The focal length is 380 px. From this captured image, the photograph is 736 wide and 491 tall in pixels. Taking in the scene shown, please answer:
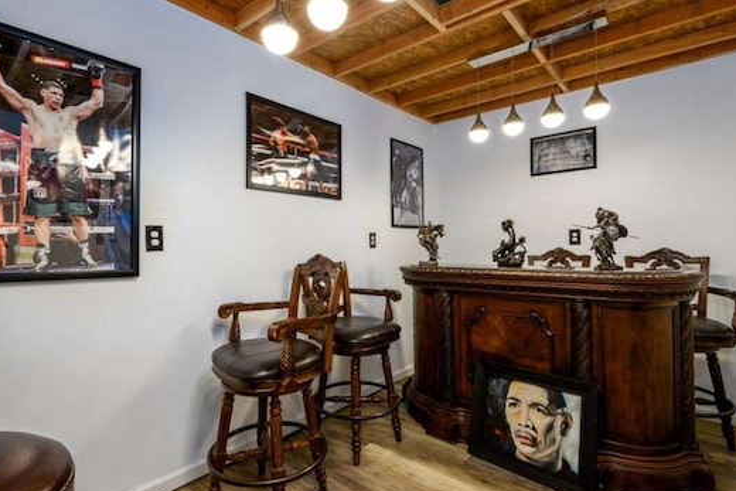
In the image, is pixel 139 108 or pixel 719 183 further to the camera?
pixel 719 183

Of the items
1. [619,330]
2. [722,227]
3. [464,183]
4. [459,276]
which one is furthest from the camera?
[464,183]

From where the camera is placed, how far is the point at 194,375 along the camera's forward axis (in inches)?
79.2

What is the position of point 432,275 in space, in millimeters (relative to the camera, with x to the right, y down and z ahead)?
(406, 192, 2464)

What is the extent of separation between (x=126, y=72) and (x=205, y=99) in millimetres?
416

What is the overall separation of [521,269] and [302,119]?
174 cm

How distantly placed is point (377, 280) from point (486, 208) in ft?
4.58

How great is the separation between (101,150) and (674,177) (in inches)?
148

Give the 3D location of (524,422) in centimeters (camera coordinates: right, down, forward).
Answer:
(83, 95, 208)

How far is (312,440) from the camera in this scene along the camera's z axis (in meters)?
1.82

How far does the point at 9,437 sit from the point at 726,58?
436 centimetres

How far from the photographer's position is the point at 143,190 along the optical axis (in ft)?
6.01

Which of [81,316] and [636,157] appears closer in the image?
[81,316]

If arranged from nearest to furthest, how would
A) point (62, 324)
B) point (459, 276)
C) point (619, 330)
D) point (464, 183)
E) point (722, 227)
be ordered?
point (62, 324), point (619, 330), point (459, 276), point (722, 227), point (464, 183)

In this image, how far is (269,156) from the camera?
2423 mm

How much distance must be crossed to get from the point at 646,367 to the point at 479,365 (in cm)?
79

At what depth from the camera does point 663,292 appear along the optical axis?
183 cm

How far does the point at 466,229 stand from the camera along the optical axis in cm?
399

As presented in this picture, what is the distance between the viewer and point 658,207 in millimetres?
3038

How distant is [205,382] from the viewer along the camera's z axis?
206 cm

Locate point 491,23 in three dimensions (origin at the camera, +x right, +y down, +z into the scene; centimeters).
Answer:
(79, -144, 250)

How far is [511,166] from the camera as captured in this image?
12.2ft
